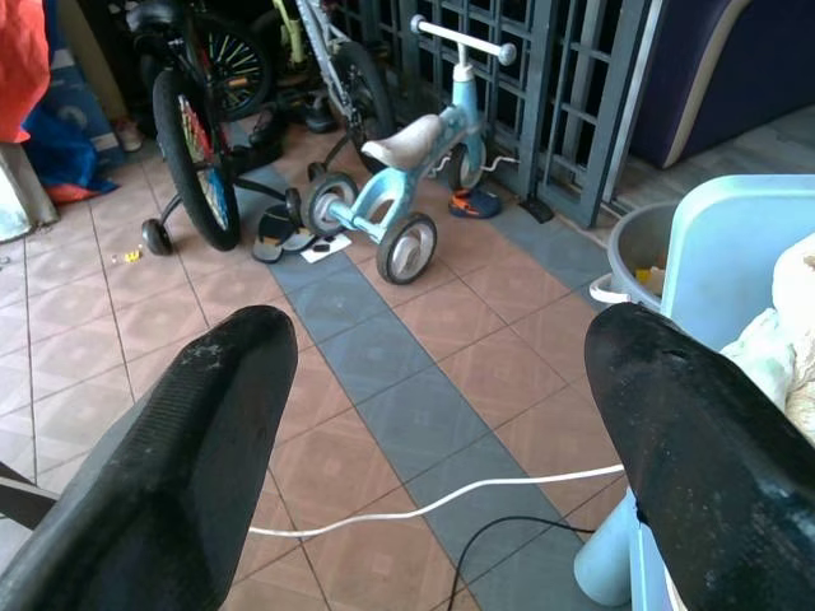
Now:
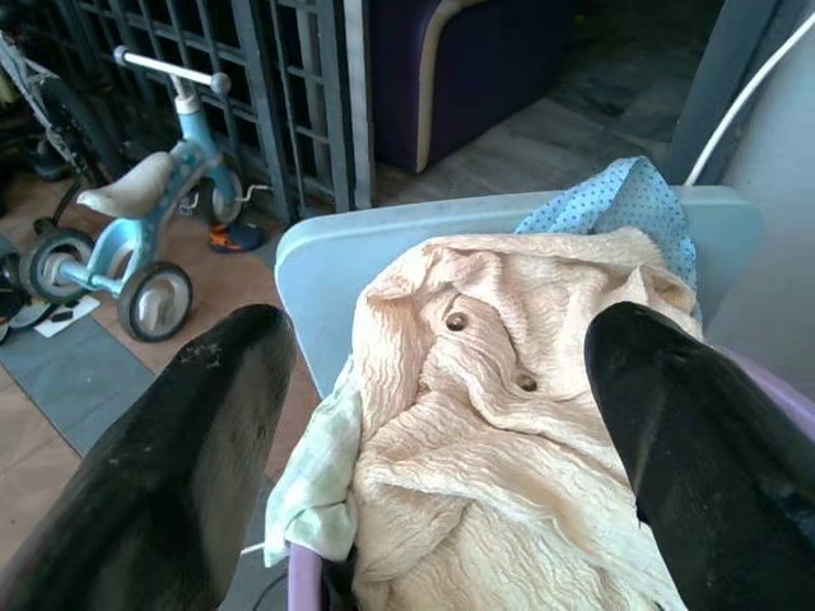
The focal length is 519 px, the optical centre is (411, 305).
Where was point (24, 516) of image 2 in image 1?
[286, 406]
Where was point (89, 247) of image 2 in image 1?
[353, 192]
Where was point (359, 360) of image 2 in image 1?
[789, 316]
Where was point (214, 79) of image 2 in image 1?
[503, 49]
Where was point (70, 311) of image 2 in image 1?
[328, 244]
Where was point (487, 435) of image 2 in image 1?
out of view
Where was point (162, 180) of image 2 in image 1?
[431, 139]
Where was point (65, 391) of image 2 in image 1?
[321, 311]
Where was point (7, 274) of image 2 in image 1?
[288, 204]
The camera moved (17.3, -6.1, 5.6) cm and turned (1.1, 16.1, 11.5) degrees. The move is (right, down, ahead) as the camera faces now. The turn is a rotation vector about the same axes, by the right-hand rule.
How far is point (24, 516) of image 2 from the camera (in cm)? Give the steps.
Match in image 1: (286, 406)
Lens distortion: small
With the camera's turn undone = (286, 406) rotated by (-1.1, -16.1, -11.5) degrees = (144, 470)
Shift in x = 144 - 24 = 120 px
Pixels from centre = 144 - 411 = -267 px
Depth = (focal length · move right - pixels from centre · move ahead) / shift = (519 · 17.3 - (-267) · 5.6) / 120 = (8978.7 - (-1495.2)) / 120 = 10473.9 / 120 = 87.3 cm
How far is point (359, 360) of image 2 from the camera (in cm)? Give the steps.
Match in image 1: (789, 316)
Lens distortion: small
With the camera's turn undone = (789, 316) rotated by (-1.1, -16.1, -11.5) degrees = (597, 272)
Shift in x = 597 - 359 = 238 px
Pixels from centre = 597 - 411 = 186 px
Depth = (focal length · move right - pixels from centre · move ahead) / shift = (519 · 17.3 - 186 · 5.6) / 238 = (8978.7 - 1041.6) / 238 = 7937.1 / 238 = 33.3 cm
